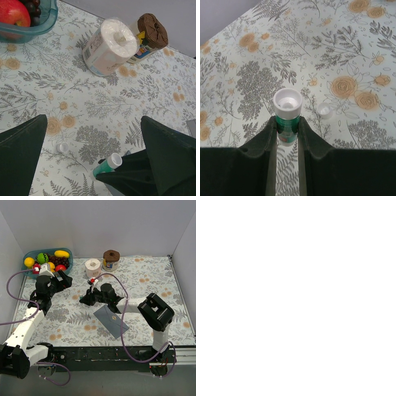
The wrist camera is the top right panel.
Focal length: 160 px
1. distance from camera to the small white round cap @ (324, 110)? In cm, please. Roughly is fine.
25 cm.
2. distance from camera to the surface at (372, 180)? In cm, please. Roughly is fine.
3 cm.
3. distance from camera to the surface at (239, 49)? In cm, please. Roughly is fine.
40 cm.
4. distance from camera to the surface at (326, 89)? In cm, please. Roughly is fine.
27 cm.
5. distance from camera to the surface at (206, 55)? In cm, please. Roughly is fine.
44 cm.
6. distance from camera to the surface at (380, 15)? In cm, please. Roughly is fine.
29 cm.
